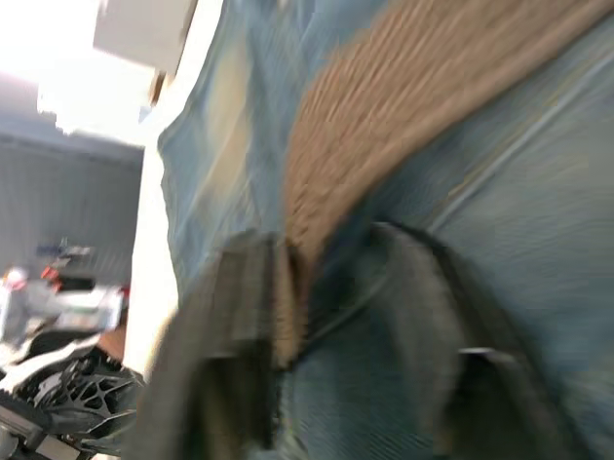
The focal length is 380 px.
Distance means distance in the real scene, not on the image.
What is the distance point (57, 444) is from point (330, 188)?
185 millimetres

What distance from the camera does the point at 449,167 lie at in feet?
0.276

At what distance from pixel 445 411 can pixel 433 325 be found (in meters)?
0.015

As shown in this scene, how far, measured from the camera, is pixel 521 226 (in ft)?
0.242

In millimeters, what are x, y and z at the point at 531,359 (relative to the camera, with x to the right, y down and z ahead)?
(37, 21, 63)

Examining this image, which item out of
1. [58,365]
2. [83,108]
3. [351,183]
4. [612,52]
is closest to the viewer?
[612,52]

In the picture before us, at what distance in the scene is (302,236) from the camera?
9.9 cm

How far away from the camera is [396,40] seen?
3.27 inches

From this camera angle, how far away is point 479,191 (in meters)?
0.081

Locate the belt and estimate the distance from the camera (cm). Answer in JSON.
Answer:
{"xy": [405, 125], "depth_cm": 8.3}

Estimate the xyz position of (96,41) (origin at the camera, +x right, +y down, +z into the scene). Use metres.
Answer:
(-0.309, -0.277, 0.548)

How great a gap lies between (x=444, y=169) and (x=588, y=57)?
0.104 feet

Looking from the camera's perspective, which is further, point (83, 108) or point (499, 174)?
point (83, 108)

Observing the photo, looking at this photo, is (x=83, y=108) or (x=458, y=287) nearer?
(x=458, y=287)

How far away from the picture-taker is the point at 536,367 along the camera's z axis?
62mm

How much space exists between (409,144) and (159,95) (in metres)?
0.743

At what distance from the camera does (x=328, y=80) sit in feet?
0.311

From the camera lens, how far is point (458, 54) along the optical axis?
0.077m
